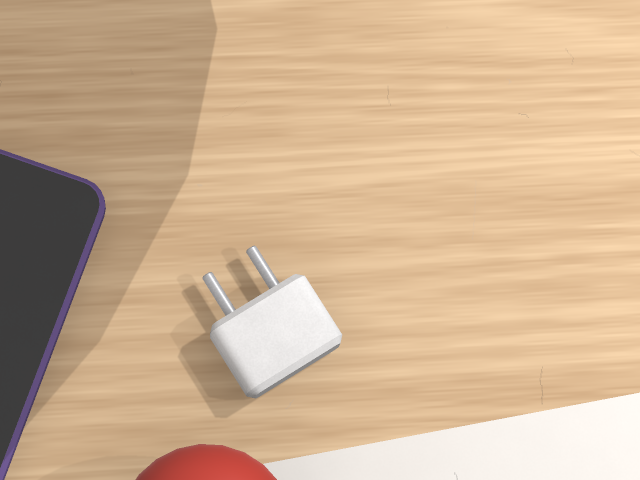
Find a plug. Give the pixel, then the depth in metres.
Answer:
(272, 330), 0.667 metres

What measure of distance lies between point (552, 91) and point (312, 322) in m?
0.134

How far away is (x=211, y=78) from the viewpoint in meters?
0.705

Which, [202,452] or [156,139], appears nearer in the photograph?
[202,452]

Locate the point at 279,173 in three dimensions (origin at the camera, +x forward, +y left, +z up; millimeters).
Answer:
(698, 15, 25)

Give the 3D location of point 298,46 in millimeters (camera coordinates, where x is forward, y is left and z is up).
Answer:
(709, 8, 75)

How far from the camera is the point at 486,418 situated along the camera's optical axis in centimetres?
68.3

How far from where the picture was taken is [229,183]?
27.41 inches

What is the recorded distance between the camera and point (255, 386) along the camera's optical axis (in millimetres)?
663

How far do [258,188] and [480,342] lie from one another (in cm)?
10.2

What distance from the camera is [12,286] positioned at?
67.4 centimetres

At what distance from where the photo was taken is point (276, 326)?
668mm

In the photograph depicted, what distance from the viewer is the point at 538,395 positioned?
0.686m

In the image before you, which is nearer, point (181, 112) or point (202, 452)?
point (202, 452)

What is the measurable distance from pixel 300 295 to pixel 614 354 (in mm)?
122

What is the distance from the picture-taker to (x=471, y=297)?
2.272 feet

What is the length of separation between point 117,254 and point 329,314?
8.3 centimetres
